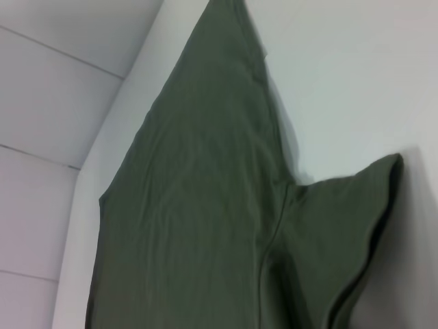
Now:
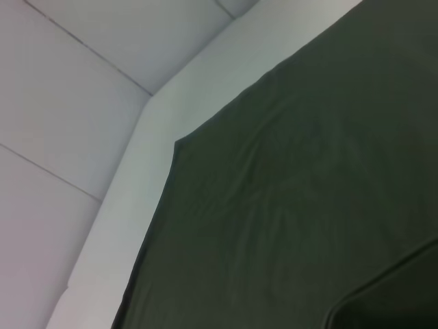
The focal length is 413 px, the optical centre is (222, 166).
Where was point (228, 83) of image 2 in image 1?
[128, 134]
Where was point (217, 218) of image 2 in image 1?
[133, 244]
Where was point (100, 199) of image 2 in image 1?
[56, 279]
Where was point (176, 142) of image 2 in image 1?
[99, 199]
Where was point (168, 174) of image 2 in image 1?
[99, 228]
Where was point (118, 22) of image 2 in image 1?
[24, 116]
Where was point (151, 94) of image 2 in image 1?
[79, 168]
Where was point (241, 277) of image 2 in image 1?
[151, 279]
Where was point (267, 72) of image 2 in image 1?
[148, 113]
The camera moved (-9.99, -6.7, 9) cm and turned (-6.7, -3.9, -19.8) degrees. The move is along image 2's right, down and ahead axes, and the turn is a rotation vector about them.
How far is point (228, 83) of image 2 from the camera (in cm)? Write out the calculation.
In image 1: (128, 134)
Lens distortion: small
With the camera's turn undone = (128, 134) rotated by (6.7, 3.9, 19.8) degrees = (180, 61)
Disparity in x = 180 - 228 = -48 px
Pixels from centre = 180 - 222 = -42 px
Depth = (focal length * move right - pixels from centre * move ahead) / disparity = (413 * (-9.99) - (-42) * 9) / (-48) = (-4125.87 - (-378)) / (-48) = -3747.87 / (-48) = 78.1 cm
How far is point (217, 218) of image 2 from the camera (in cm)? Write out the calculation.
In image 1: (133, 244)
Lens distortion: small
With the camera's turn undone = (133, 244) rotated by (6.7, 3.9, 19.8) degrees = (150, 166)
Disparity in x = 150 - 217 = -67 px
Pixels from centre = 150 - 222 = -72 px
Depth = (focal length * move right - pixels from centre * move ahead) / disparity = (413 * (-9.99) - (-72) * 9) / (-67) = (-4125.87 - (-648)) / (-67) = -3477.87 / (-67) = 51.9 cm
